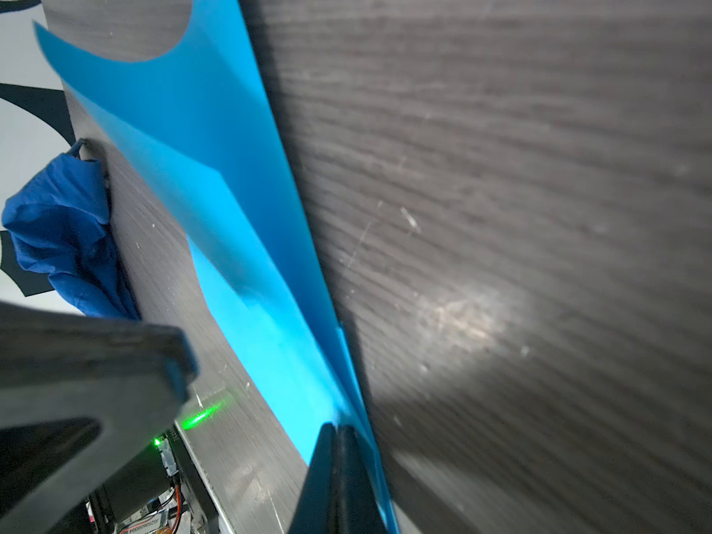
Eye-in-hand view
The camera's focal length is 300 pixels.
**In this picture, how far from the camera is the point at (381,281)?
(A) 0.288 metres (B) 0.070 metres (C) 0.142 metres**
(B) 0.070 metres

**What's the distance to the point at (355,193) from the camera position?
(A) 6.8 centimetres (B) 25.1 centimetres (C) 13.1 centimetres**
(A) 6.8 centimetres

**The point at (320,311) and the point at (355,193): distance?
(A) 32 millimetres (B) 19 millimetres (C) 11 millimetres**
(A) 32 millimetres

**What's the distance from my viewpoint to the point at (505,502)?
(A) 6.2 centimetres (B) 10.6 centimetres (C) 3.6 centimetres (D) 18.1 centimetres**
(A) 6.2 centimetres

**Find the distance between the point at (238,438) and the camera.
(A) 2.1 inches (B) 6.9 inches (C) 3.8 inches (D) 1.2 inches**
(B) 6.9 inches

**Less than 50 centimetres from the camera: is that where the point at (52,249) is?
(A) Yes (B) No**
(A) Yes

